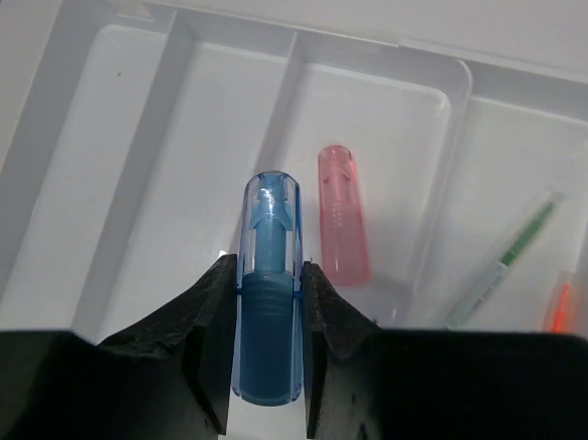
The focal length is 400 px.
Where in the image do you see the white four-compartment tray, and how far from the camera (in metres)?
[297, 51], 0.248 metres

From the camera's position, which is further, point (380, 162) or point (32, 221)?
point (32, 221)

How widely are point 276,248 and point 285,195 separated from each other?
0.067ft

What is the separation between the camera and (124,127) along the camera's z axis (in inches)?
10.86

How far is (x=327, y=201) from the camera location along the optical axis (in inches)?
9.54

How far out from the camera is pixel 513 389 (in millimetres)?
31

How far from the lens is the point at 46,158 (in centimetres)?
27.7

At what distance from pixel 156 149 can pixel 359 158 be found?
0.446ft

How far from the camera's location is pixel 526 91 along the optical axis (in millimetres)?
226

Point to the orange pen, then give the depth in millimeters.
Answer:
[562,304], 220 millimeters

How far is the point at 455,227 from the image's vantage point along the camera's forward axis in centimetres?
23.6

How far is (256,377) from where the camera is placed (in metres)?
0.12

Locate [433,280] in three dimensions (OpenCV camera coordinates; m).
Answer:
(0.082, 0.036, 0.233)

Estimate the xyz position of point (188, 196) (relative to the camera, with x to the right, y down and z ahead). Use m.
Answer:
(-0.070, -0.016, 0.261)

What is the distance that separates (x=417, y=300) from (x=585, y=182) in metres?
0.12

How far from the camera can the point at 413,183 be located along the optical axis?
0.24 metres

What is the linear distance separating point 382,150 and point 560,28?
0.444 ft

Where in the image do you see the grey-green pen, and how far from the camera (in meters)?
(503, 267), 0.228 meters
